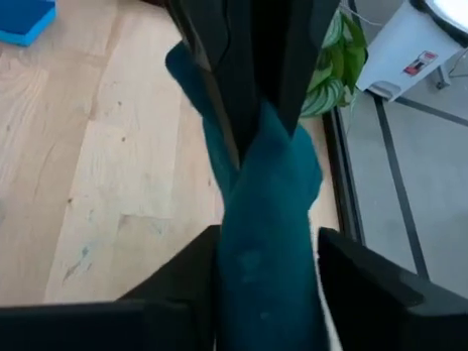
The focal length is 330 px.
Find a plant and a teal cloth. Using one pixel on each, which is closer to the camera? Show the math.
Plant: pixel (342, 59), depth ≈ 36.5 cm
Teal cloth: pixel (272, 332), depth ≈ 7.2 cm
Comparison: 7.2 < 36.5
Answer: teal cloth
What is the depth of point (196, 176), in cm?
35.8
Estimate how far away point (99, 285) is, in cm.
27.6
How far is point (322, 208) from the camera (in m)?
0.404
